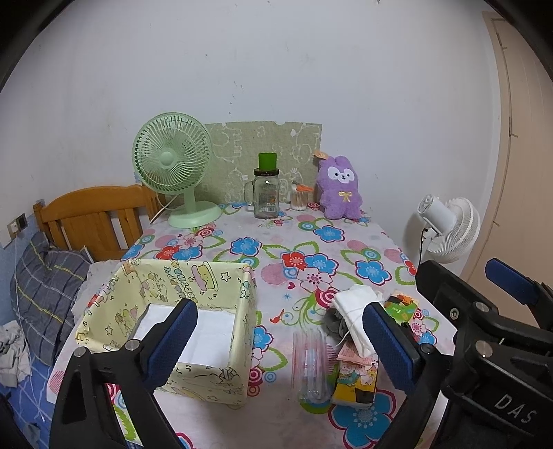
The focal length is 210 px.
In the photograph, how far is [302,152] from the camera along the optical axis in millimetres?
673

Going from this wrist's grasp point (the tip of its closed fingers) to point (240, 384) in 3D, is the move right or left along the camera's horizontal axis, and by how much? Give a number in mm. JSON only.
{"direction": "left", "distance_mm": 34}

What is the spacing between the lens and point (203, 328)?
27.7cm

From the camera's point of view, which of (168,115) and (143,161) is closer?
(168,115)

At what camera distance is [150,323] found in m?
0.28

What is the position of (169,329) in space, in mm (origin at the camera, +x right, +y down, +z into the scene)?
(-48, 39, 79)

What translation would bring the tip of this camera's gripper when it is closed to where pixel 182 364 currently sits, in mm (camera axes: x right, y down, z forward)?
(-79, 67, 11)

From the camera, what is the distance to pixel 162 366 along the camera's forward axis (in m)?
0.07

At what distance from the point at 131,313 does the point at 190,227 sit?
0.36m

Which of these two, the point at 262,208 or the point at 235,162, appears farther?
the point at 235,162

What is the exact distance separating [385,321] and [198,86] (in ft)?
2.50

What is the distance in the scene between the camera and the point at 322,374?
22.8 centimetres

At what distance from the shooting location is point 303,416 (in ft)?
0.59

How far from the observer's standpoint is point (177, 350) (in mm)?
83

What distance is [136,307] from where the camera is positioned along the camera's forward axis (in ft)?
0.87

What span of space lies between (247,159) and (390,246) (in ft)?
1.70

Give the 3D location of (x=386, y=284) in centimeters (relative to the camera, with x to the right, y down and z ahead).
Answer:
(21.3, 8.4, 37.7)

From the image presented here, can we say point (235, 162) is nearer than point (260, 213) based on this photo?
No

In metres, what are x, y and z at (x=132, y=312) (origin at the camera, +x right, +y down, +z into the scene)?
(-0.221, 0.107, 0.255)

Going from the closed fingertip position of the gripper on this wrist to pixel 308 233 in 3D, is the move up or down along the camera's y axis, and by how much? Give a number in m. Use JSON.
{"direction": "up", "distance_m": 0.055}

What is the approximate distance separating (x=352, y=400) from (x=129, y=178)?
2.968ft

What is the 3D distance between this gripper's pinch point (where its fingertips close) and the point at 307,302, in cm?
23.0

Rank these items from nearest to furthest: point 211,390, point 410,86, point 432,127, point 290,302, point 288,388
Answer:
point 211,390
point 288,388
point 290,302
point 410,86
point 432,127

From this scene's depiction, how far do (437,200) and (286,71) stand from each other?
69.0 centimetres

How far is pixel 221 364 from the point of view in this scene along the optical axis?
23.5 cm

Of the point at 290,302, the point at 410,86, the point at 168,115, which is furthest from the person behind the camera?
the point at 410,86

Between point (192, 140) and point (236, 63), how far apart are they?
0.35 meters
